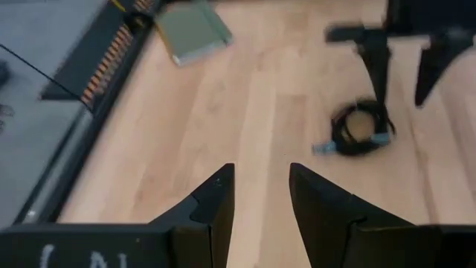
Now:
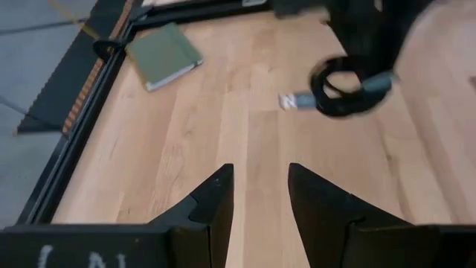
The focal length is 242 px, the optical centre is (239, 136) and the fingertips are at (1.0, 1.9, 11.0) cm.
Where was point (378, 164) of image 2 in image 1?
[407, 159]
